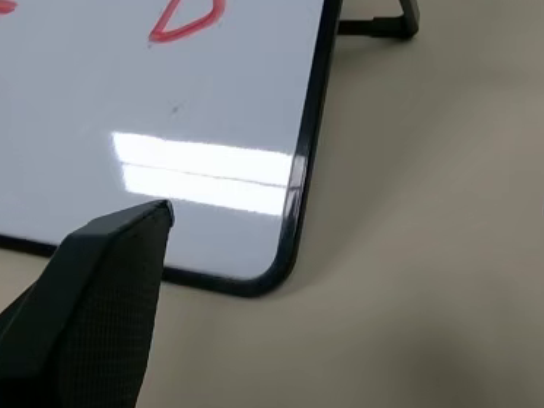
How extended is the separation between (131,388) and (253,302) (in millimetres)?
94

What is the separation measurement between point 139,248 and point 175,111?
108 millimetres

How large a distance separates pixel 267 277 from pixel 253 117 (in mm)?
51

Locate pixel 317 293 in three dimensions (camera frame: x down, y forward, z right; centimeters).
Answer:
(2.7, 17.9, 1.4)

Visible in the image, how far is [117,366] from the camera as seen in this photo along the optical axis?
0.261 feet

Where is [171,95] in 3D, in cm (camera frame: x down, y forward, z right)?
(-3.6, 19.2, -3.3)

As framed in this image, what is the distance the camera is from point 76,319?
67 millimetres

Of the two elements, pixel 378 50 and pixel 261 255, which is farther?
pixel 378 50

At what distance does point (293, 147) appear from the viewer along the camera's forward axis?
6.87 inches

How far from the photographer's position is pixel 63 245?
78 millimetres

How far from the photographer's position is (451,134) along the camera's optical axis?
21.8 centimetres

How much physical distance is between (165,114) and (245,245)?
0.176 feet

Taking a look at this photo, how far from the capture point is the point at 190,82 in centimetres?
19.1

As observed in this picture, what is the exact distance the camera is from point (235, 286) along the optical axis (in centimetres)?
17.0

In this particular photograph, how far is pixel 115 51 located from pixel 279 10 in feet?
0.197

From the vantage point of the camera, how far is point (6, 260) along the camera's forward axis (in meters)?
0.205

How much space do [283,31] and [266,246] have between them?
0.230 ft

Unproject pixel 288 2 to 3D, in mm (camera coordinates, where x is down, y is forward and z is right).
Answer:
(-66, 185, 5)

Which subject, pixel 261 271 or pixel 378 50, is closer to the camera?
pixel 261 271

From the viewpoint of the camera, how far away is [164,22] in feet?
0.651
